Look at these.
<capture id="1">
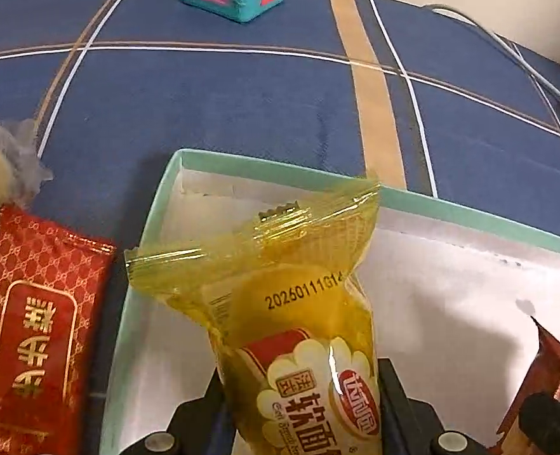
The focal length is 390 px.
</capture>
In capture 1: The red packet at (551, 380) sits 4.9 inches from the camera.
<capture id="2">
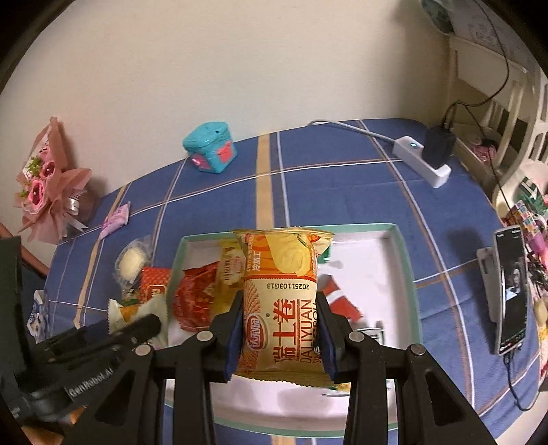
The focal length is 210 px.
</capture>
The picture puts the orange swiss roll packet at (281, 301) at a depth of 3.7 inches.
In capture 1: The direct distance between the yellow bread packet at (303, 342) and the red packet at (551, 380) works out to 4.6 inches.
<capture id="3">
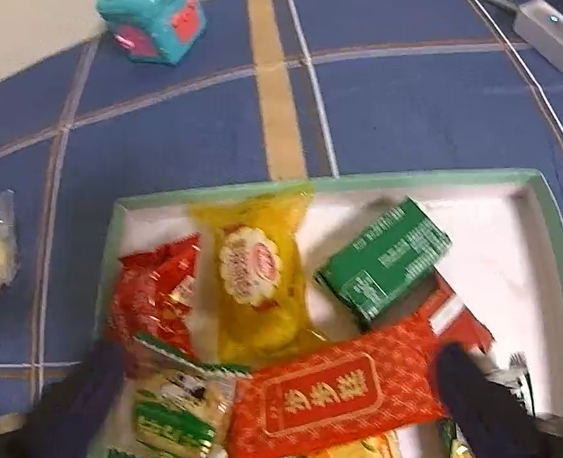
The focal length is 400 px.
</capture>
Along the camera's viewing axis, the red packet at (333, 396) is 7.0 inches out.
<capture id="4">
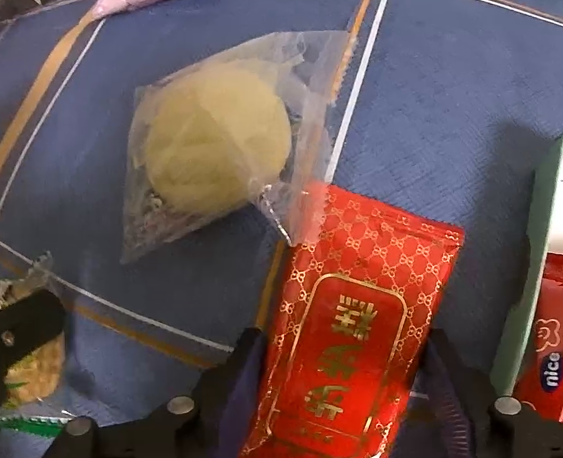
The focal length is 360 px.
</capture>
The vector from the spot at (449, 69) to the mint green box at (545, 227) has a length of 3.8 inches.
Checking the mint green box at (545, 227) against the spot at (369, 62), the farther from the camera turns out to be the spot at (369, 62).
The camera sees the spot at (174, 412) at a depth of 2.9 inches.
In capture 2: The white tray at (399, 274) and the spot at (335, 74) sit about 16.3 inches from each other.
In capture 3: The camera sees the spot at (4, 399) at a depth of 9.5 inches.
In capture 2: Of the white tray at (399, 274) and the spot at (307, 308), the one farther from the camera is the white tray at (399, 274).
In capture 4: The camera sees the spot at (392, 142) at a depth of 5.7 inches.
